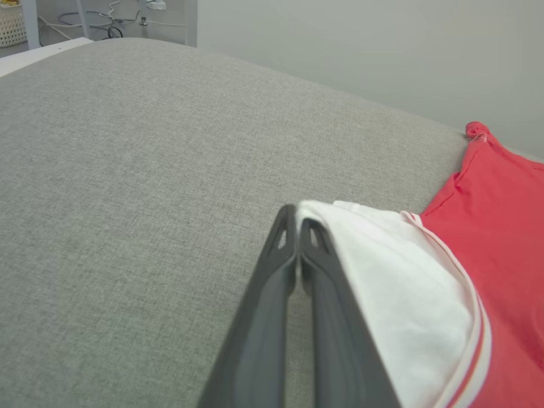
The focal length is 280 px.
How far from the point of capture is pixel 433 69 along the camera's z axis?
527mm

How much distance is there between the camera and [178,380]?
5.03 inches

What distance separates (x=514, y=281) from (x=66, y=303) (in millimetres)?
274

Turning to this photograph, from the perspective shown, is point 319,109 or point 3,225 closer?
point 3,225

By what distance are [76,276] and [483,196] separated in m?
0.32

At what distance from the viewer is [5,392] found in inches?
4.50

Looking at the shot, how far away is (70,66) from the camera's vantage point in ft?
0.96

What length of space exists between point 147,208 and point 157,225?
15 mm

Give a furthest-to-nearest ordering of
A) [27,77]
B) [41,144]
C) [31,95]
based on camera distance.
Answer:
[27,77] > [31,95] > [41,144]

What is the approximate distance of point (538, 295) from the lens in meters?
0.17

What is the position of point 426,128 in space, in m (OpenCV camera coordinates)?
(0.197, -0.096, 0.337)

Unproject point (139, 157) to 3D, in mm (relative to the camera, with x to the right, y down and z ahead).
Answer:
(-97, -34, 206)

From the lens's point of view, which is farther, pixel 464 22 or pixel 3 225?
pixel 464 22

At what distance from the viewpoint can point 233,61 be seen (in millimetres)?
377

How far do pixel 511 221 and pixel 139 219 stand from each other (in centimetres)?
29.7

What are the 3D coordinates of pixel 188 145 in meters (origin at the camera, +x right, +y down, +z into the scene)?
(-0.066, -0.047, 0.223)

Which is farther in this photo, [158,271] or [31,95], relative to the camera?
[31,95]

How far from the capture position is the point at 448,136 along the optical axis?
1.103ft

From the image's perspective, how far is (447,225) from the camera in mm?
209

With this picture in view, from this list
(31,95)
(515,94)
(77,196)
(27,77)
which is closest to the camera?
(77,196)

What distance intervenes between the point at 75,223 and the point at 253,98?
201 mm

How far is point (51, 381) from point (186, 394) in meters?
0.06

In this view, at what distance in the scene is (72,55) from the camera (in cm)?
31.9
